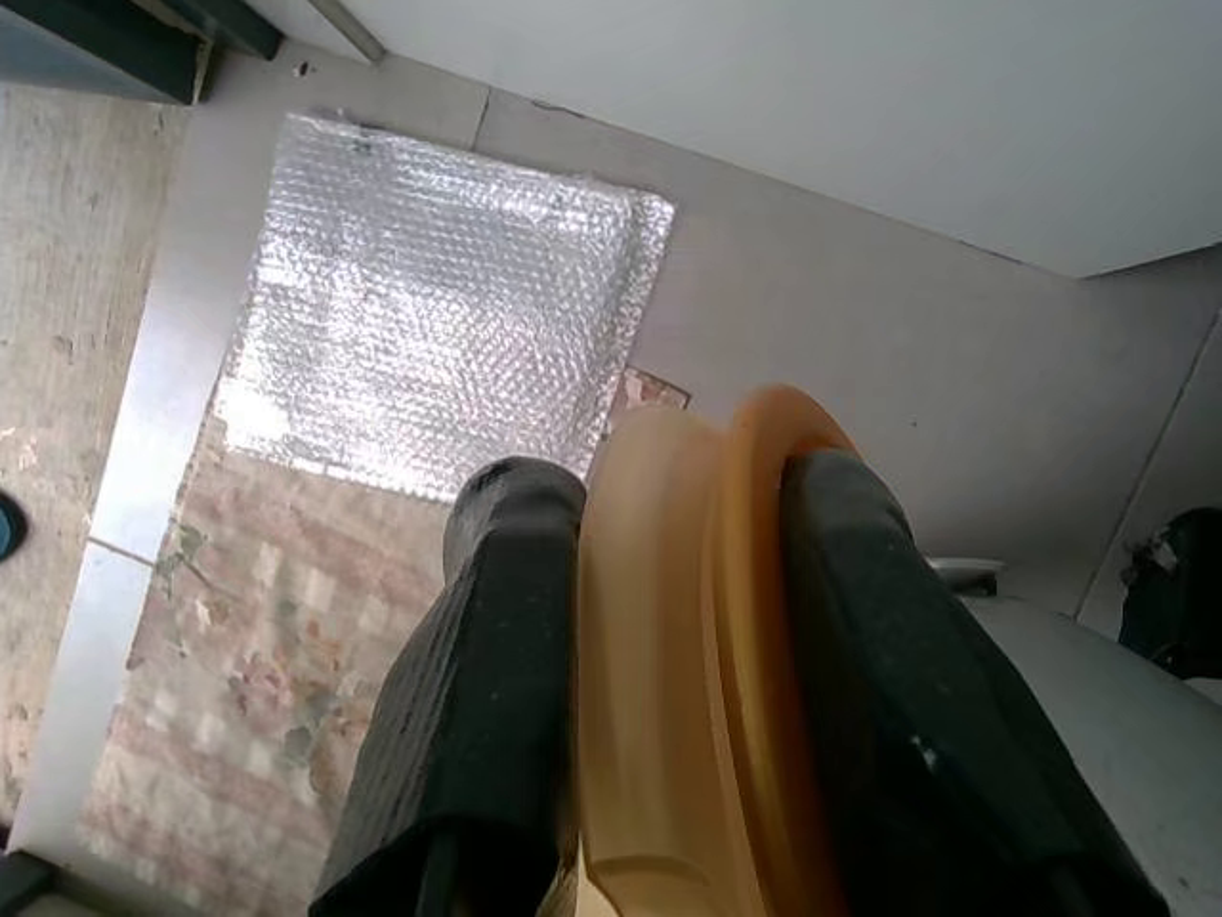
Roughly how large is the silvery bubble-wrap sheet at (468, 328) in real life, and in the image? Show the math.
Physical span: about 32.8 cm
Opposite edges: (250, 278), (623, 365)
Span in pixels = sqrt((623 - 250)^2 + (365 - 278)^2) = 383 px
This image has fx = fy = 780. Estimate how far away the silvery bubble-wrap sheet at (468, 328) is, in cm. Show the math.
Depth = focal length * physical span / span in pixels = 780 * 32.8 / 383 = 66.8 cm
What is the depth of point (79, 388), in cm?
73.3
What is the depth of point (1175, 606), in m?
0.580
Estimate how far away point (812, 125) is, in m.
0.474
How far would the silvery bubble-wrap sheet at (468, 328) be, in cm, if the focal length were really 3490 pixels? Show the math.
Depth = focal length * physical span / span in pixels = 3490 * 32.8 / 383 = 298.9 cm
